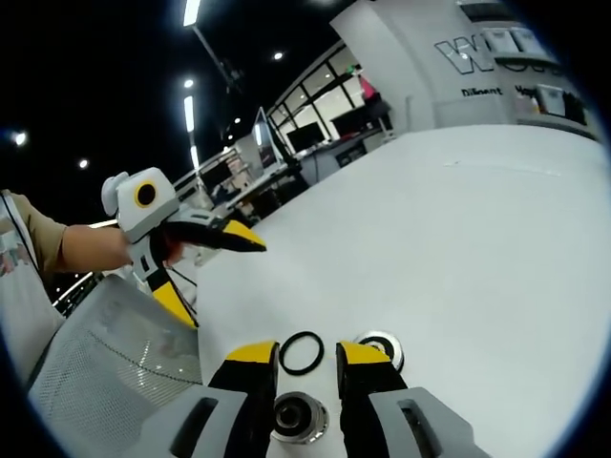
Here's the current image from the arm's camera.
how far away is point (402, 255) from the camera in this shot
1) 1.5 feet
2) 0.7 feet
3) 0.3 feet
2
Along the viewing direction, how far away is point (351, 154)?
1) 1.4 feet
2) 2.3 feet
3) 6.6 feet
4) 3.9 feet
3
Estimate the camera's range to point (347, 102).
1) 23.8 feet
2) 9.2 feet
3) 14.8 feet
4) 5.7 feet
2
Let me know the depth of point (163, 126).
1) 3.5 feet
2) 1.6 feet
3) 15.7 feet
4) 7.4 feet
4
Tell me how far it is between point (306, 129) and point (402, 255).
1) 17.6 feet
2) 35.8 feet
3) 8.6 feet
3
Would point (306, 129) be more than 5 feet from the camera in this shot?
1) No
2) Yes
2
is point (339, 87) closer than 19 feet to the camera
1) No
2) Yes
2
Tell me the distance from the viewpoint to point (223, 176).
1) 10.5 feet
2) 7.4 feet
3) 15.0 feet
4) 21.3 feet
1
